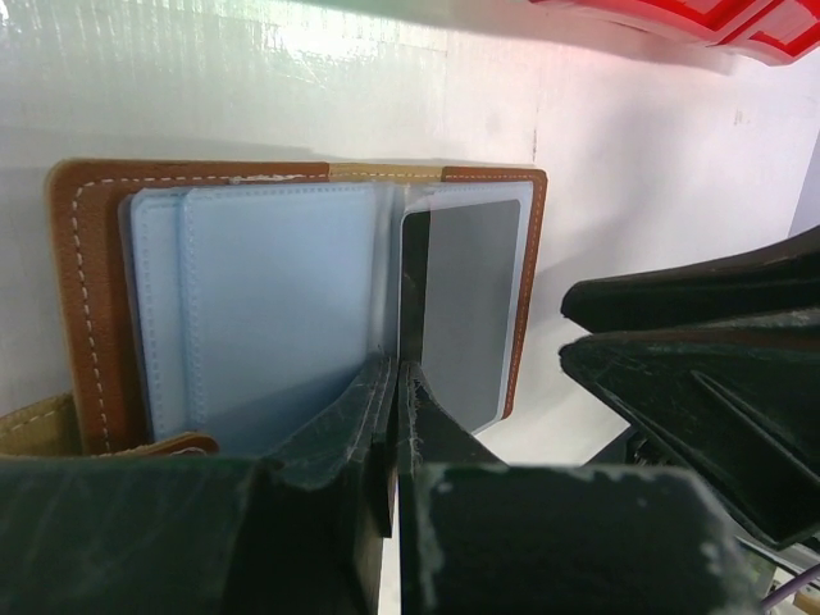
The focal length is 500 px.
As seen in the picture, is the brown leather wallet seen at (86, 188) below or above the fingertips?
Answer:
Above.
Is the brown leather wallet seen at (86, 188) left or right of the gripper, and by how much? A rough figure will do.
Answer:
0.05 meters to the left.
